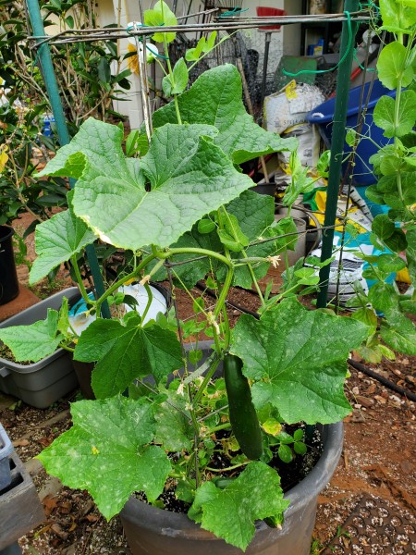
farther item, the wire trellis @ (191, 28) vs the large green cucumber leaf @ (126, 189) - The wire trellis.
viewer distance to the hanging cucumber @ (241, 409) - 122.0 cm.
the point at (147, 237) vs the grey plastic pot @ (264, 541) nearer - The point at (147, 237).
